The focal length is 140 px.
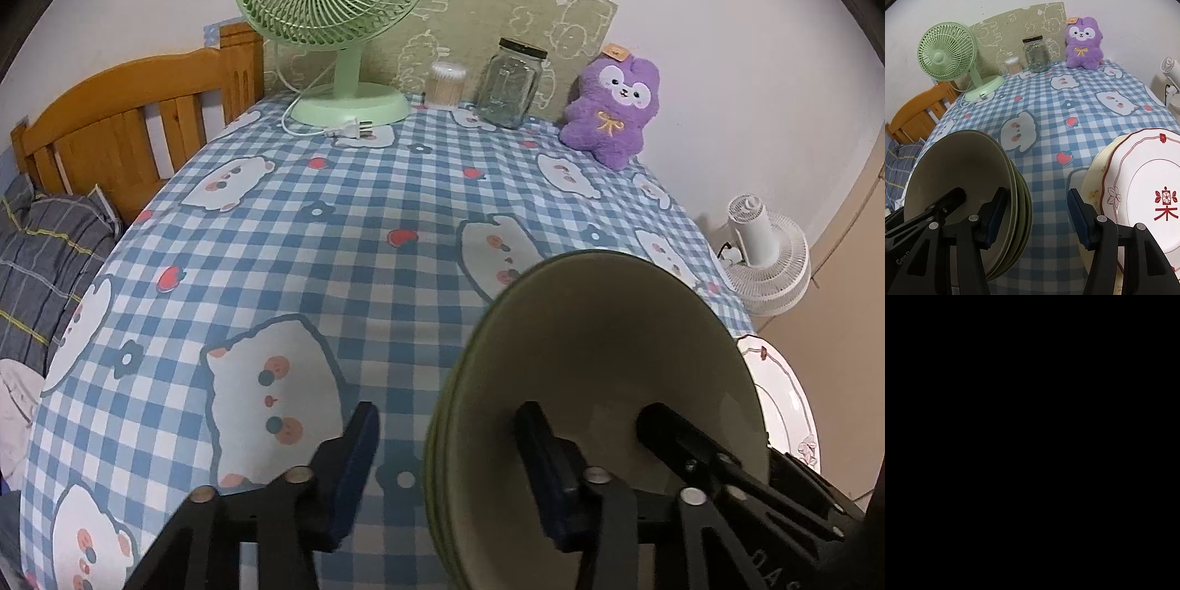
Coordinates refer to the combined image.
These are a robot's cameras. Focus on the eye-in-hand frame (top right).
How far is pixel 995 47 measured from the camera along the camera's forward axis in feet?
1.491

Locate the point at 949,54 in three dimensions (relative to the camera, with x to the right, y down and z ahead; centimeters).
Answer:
(-23.7, -26.7, 27.8)

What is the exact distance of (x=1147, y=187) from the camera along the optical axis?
0.110m

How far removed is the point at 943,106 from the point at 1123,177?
32.80 inches

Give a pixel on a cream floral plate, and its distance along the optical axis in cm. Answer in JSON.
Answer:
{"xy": [1092, 181], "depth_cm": 12.3}

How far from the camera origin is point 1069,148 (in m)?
0.208

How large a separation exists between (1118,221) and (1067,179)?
95 mm

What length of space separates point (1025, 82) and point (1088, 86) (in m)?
0.201

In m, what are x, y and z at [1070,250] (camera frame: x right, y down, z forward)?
(0.041, 0.112, 0.118)

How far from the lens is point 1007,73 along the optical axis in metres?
0.539

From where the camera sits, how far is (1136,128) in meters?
0.196

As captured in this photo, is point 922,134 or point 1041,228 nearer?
point 1041,228

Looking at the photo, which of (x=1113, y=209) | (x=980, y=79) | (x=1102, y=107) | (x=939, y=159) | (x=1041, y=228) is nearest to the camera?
(x=1113, y=209)

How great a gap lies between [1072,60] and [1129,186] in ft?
1.462

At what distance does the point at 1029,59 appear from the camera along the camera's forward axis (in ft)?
1.375

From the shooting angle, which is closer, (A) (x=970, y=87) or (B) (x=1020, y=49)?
(B) (x=1020, y=49)

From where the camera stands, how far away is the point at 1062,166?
19.2cm

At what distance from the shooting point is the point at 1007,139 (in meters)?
0.259
